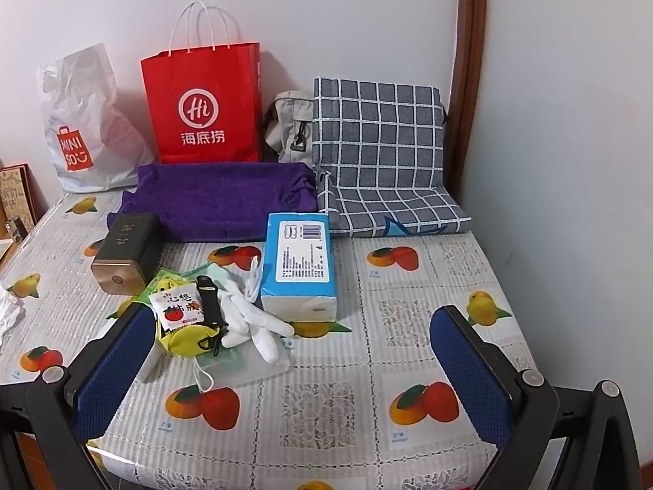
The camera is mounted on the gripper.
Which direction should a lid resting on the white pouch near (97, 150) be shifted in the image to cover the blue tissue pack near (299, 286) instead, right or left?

right

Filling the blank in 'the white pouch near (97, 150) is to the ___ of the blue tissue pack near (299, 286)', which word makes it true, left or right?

left

